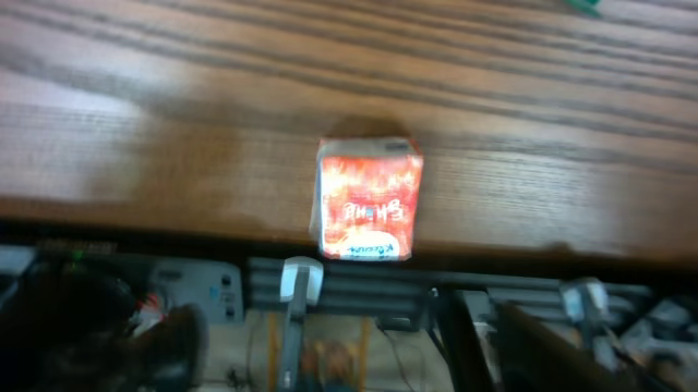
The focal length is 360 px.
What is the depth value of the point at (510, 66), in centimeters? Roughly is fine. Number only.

18

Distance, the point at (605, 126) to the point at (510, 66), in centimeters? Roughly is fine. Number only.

7

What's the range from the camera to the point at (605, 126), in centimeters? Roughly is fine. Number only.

20

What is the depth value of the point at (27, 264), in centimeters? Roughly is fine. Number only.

23

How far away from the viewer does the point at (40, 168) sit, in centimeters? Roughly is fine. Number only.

21

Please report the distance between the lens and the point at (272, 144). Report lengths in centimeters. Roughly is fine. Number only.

20

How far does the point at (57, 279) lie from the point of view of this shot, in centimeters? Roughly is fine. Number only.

19

